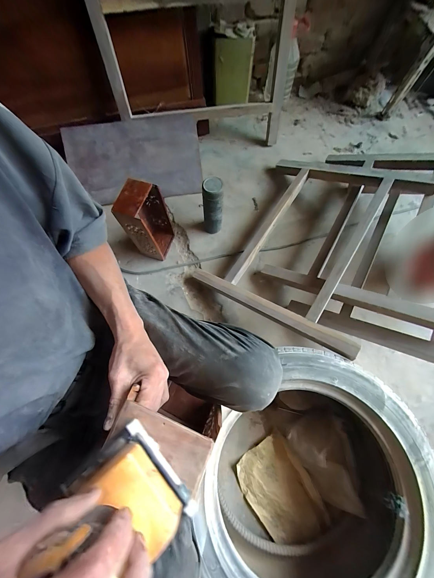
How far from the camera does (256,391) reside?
0.302m

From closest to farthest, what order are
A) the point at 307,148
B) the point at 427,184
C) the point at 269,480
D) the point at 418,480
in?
the point at 418,480, the point at 269,480, the point at 427,184, the point at 307,148

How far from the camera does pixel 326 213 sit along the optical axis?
0.973m

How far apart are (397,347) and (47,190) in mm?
811

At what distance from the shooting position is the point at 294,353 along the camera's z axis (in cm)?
55.4

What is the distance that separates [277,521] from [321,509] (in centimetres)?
12.9

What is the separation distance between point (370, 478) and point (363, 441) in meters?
0.079

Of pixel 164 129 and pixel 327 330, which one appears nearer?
pixel 327 330

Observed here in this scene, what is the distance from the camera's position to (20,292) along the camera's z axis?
0.722 feet

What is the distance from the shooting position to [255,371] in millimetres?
304

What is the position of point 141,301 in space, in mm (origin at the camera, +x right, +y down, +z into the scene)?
(-144, 25, 415)

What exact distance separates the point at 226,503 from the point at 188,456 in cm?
51.2

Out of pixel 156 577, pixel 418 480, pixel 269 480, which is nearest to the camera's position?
pixel 156 577

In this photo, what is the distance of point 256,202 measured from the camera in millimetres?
937

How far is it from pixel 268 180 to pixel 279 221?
0.672 feet

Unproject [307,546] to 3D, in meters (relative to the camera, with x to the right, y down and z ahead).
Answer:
(0.237, 0.676, 0.554)

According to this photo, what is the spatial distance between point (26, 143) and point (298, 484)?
92.6 cm

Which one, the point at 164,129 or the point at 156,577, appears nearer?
the point at 156,577

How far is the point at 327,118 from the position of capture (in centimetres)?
122.7

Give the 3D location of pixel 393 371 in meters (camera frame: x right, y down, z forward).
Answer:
(0.597, 0.281, 0.746)

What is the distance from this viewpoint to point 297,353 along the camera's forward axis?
0.552m

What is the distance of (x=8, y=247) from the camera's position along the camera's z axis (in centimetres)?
20.7

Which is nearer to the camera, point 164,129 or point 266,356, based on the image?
point 266,356
